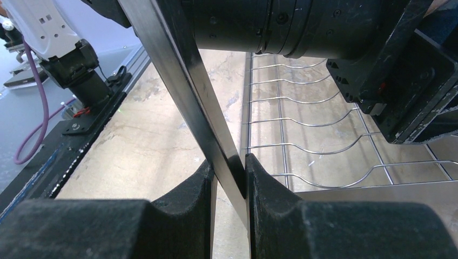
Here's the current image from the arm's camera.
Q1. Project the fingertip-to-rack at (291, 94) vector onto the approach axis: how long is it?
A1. 19.4 centimeters.

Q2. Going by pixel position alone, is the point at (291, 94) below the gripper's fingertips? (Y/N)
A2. N.

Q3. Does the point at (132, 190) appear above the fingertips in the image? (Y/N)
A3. N.

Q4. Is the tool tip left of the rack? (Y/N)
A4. Y.

